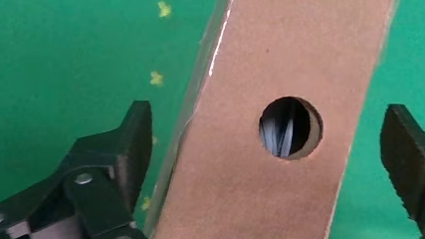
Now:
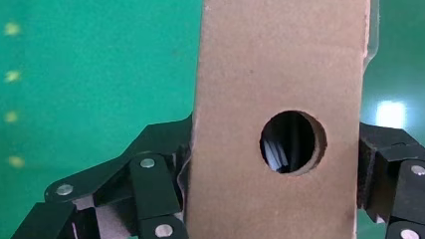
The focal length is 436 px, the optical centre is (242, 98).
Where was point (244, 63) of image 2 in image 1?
moved
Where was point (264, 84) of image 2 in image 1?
moved
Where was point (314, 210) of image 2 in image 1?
moved
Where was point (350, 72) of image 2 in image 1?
moved
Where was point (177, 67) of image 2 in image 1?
out of view
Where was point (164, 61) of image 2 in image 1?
out of view
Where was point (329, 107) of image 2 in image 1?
moved
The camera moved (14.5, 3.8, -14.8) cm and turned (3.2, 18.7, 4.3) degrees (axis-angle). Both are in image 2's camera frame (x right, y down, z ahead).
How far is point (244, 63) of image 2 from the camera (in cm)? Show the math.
In image 1: it moved, so can't triangulate
Estimated depth ≈ 12.9 cm
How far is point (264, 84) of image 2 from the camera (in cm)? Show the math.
In image 1: it moved, so can't triangulate
Estimated depth ≈ 12.9 cm
